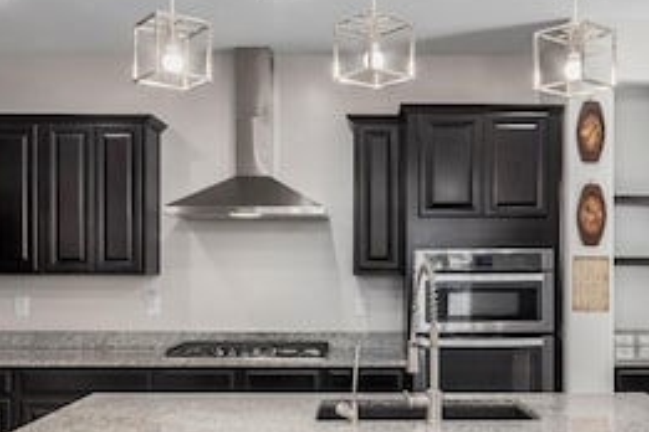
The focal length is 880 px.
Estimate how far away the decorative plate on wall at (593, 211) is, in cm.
472.3
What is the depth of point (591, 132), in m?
4.707
